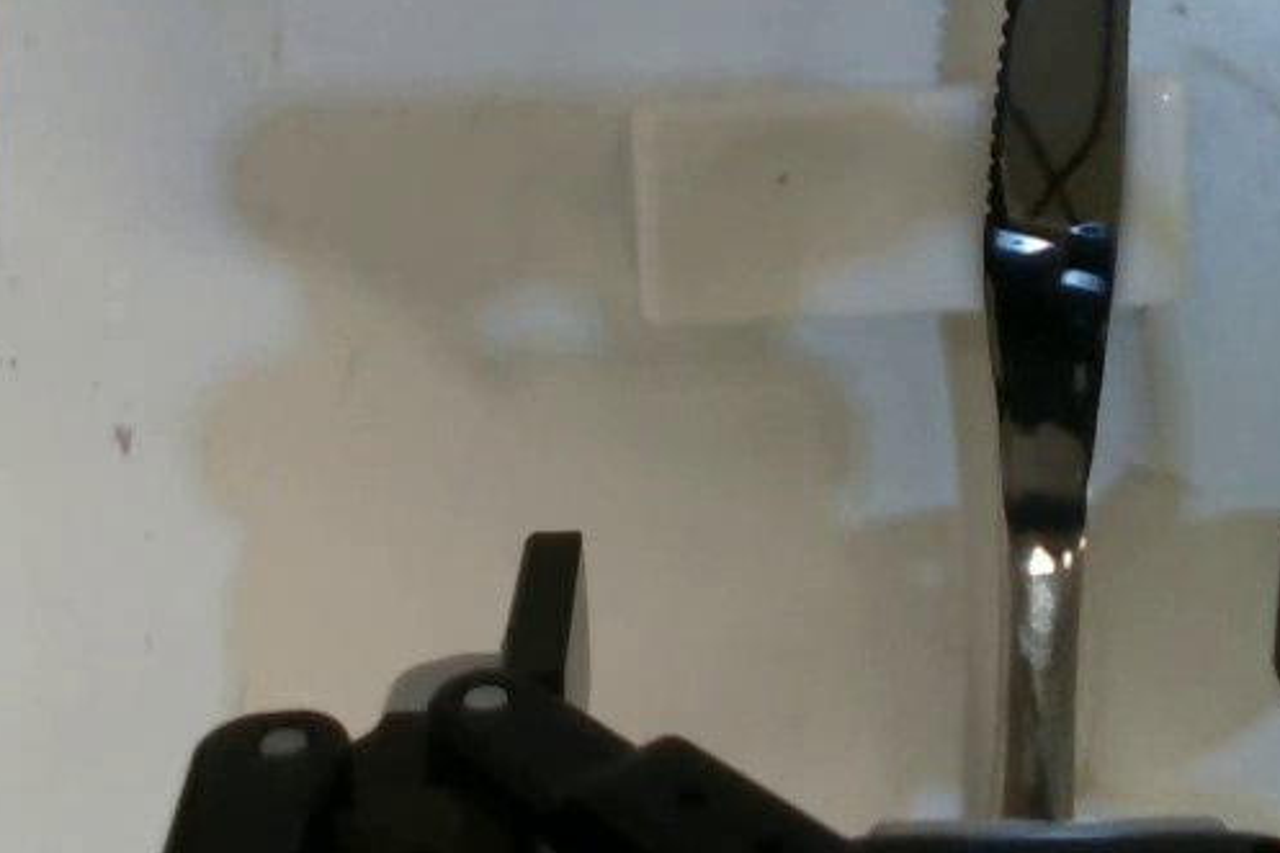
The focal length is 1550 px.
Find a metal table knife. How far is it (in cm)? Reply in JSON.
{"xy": [1064, 55], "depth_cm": 20.8}
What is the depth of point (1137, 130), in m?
0.210
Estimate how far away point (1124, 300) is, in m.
0.212
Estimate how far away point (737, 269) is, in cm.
22.2
